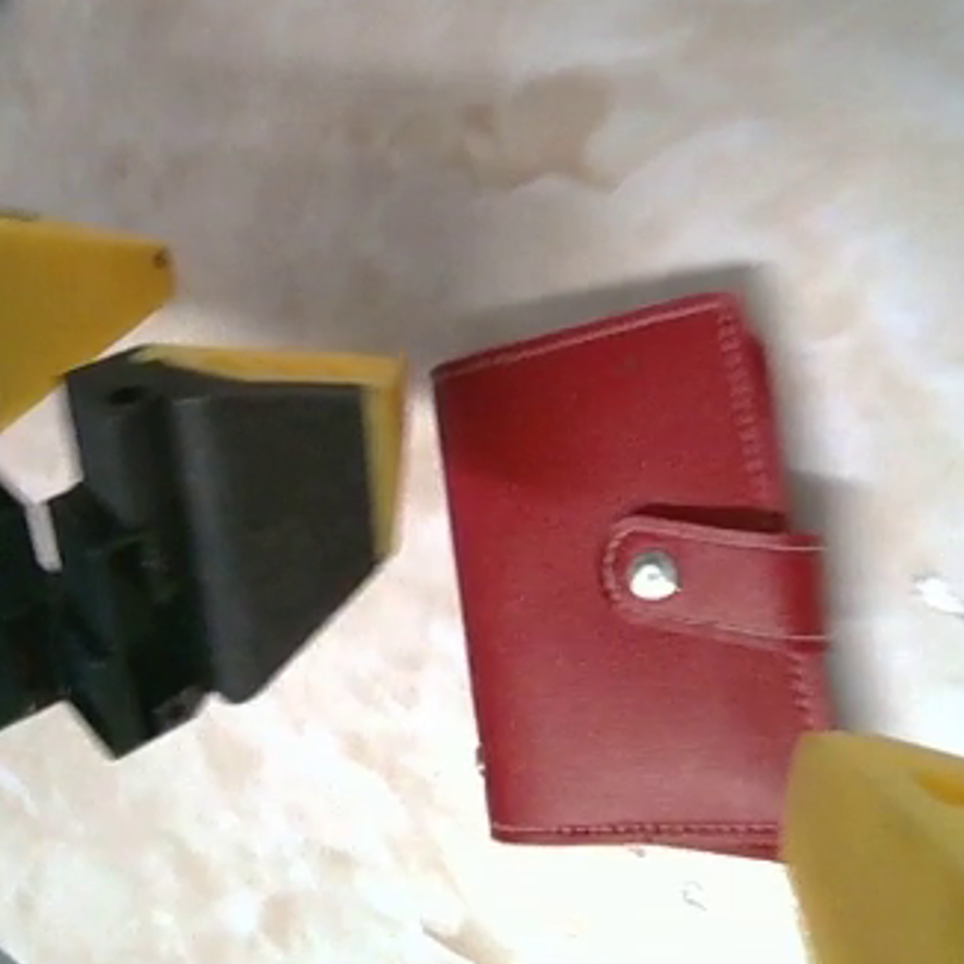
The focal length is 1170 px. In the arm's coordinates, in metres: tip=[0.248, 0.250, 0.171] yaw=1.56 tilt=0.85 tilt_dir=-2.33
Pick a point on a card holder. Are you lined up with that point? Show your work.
Card holder: at (619, 560)
Going straight down, the gripper lands at: (905, 596)
Error right in the picture ≈ -0.048 m
Error up in the picture ≈ 0.005 m
Picture right, in the arm's axes = (cos(yaw), sin(yaw)) = (cos(1.56), sin(1.56)) = (0.011, 1.000)
Picture up, in the arm's axes = (-sin(yaw), cos(yaw)) = (-1.000, 0.011)
Move = error right × picture right + error up × picture up = -0.048 × (0.011, 1.000) + 0.005 × (-1.000, 0.011) = (-0.006, -0.048) m
New position = tip + move = (0.248, 0.250) + (-0.006, -0.048) = (0.242, 0.202) m
Length of the move = √((-0.006)² + (-0.048)²) = 0.048 m
Lined up (within 0.02 m)? 0.048 ≥ 0.02, so no
